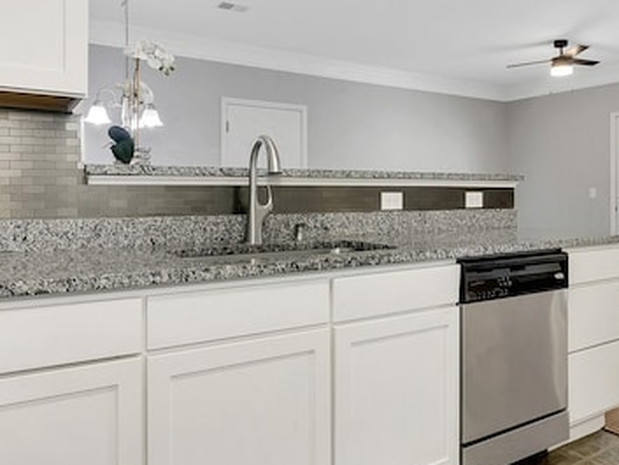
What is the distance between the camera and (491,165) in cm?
773

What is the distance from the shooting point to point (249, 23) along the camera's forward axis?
495 centimetres

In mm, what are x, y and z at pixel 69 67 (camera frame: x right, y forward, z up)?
(-628, 1493, 435)

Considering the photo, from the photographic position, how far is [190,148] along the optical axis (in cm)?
548

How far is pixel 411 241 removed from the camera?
218cm

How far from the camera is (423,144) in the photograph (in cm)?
709

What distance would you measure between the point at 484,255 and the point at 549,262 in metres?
0.34

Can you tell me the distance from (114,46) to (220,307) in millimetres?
4378

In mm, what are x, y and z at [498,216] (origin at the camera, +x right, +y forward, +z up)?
(955, 2767, 81)

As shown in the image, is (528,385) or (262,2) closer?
(528,385)

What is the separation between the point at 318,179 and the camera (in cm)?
220

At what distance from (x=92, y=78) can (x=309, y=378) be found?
4.29 metres

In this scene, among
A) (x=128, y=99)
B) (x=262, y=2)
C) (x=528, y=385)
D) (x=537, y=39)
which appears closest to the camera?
(x=528, y=385)

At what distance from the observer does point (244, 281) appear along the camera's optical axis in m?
1.43

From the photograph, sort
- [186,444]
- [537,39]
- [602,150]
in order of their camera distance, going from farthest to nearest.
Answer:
[602,150] → [537,39] → [186,444]

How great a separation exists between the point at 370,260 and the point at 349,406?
421 mm

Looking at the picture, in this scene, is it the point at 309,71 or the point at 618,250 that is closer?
the point at 618,250

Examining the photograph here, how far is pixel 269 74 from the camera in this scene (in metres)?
5.92

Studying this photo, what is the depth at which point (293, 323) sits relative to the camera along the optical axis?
4.92 ft

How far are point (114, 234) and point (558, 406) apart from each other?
1.73 metres

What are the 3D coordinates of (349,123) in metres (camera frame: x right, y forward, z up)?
(0.48, 6.48, 1.27)

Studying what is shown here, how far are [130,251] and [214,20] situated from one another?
3.68m

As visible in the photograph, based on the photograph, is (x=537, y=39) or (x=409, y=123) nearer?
(x=537, y=39)
